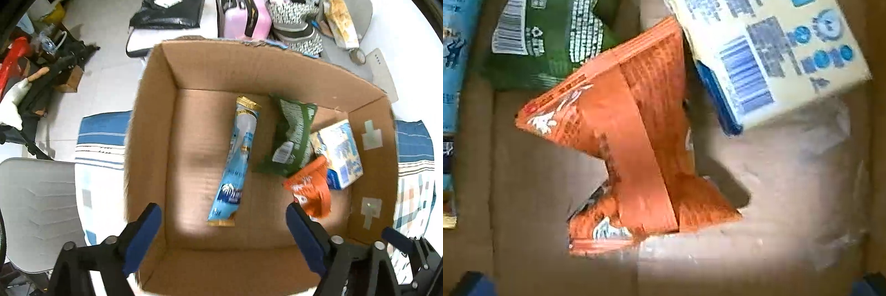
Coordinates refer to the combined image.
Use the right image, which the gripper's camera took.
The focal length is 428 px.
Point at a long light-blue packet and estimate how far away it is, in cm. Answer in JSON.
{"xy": [444, 72], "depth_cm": 18.8}
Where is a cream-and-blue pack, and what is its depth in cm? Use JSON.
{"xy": [759, 9], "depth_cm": 15.3}
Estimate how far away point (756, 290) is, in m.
0.205
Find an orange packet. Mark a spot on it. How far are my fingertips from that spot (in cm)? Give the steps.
Where the fingertips would meet: pixel (675, 271), depth: about 12.9 cm
Orange packet: pixel (634, 141), depth: about 15.1 cm
Ahead = object depth - fingertip depth = 15.1 - 12.9 = 2.2 cm
Right of the fingertips: about -1.4 cm
Down from the fingertips: about -4.1 cm
Distance = sqrt(ahead^2 + right^2 + down^2) = sqrt(2.2^2 + (-1.4)^2 + (-4.1)^2) = 4.9 cm
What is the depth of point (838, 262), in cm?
20.2
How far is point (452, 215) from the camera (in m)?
0.210
